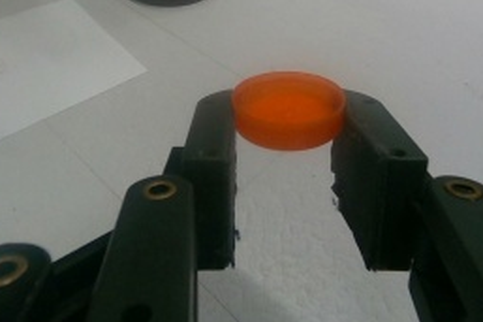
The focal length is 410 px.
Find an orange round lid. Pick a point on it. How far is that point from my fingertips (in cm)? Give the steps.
Where the fingertips would meet: pixel (281, 125), depth ≈ 11.2 cm
Orange round lid: pixel (290, 104), depth ≈ 10.2 cm
Ahead = object depth − fingertip depth = 10.2 − 11.2 = -1.0 cm
Right of the fingertips ≈ 0.1 cm
Down from the fingertips ≈ -0.6 cm
Distance = √(ahead² + right² + down²) = √((-1.0)² + 0.1² + (-0.6)²) = 1.2 cm
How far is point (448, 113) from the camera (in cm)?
21.2
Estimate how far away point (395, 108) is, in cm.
21.4
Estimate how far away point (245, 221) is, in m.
0.16
